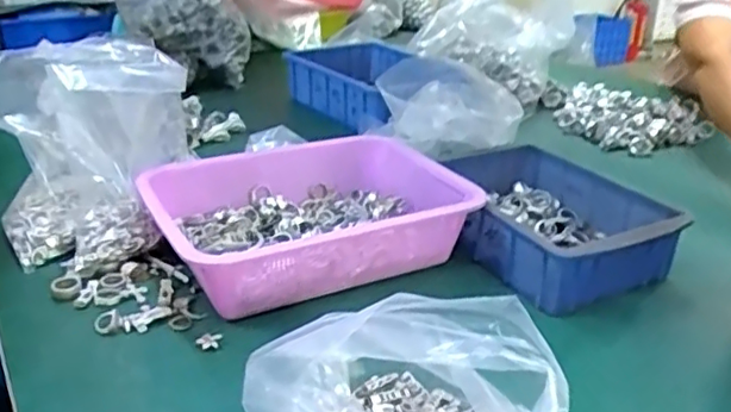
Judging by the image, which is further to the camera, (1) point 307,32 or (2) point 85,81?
(1) point 307,32

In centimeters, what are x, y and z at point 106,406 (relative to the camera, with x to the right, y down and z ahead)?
(-18.6, 14.4, 48.1)

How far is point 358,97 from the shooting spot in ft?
3.43

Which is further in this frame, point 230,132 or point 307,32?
point 307,32

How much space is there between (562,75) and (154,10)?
0.76 m

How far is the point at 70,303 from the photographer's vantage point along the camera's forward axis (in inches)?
23.39

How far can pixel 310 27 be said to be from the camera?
154.4 cm

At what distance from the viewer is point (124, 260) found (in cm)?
63.9

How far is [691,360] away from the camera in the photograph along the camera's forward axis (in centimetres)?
55.2

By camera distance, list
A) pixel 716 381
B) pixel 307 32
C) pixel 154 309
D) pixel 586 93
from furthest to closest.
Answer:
pixel 307 32
pixel 586 93
pixel 154 309
pixel 716 381

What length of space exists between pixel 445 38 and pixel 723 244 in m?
0.66

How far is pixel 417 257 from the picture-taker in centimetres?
64.4

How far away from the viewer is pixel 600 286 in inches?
24.54

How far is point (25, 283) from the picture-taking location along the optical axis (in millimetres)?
623

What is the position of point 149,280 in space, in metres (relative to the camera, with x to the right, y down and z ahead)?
(-0.207, 0.071, 0.639)

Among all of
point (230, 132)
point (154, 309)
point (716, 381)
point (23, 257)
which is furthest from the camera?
point (230, 132)

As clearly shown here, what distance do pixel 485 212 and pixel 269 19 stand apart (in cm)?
98.7

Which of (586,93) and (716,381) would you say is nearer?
(716,381)

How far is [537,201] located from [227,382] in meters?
0.41

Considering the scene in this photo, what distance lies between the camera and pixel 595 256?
0.59 metres

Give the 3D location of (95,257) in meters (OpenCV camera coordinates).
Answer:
(-0.253, 0.049, 0.629)

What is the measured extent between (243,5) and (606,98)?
845 millimetres

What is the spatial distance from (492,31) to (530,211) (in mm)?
599
